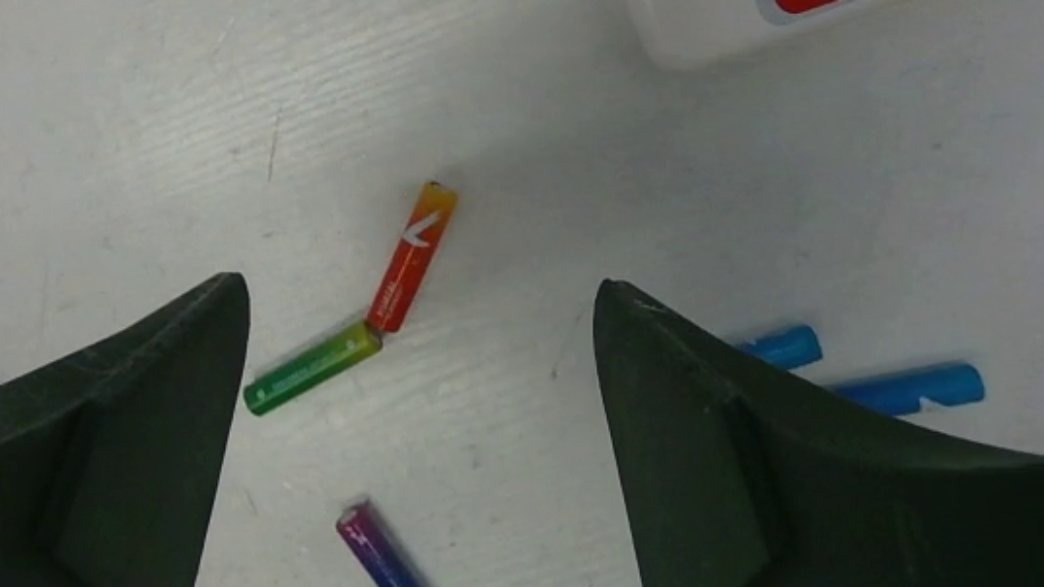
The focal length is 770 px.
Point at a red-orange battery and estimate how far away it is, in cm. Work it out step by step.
Location: (434, 207)
Edges: (380, 332), (443, 188)
Size in the image = sqrt((443 - 380)**2 + (332 - 188)**2) = 157 px
Physical size ~ 4.4 cm
Depth = focal length * physical size / size in the image = 770 * 4.4 / 157 = 21.6 cm
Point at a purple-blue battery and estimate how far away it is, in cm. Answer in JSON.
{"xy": [356, 523], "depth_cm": 22.4}
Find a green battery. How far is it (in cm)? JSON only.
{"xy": [352, 345], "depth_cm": 21.3}
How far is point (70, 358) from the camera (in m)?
0.10
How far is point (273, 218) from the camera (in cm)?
21.8
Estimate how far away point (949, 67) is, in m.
0.20
